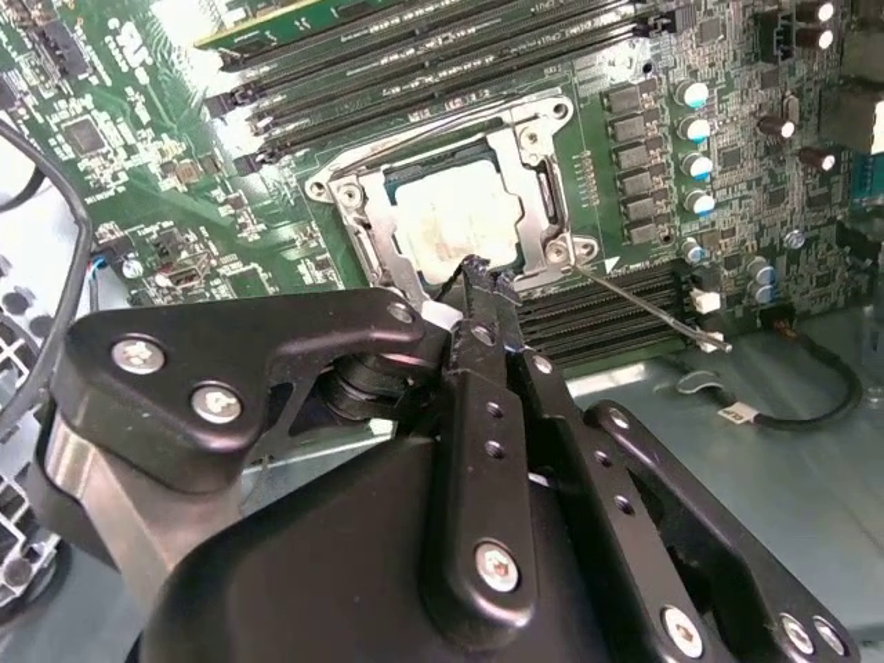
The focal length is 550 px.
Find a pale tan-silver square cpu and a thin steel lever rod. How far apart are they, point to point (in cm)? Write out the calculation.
Pale tan-silver square cpu: at (456, 214), depth ≈ 20.7 cm
Thin steel lever rod: at (649, 305), depth ≈ 23.3 cm
Gap in the image plane ≈ 8.9 cm
Depth gap = 23.3 - 20.7 = 2.6 cm
Straight-line distance = √(gap in the image plane² + depth gap²) = √(8.9² + 2.6²) = 9.3 cm
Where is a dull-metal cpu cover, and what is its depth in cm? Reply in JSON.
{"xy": [529, 205], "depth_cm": 20.6}
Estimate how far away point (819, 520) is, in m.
0.172
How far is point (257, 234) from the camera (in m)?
0.219
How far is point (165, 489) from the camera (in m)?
0.067
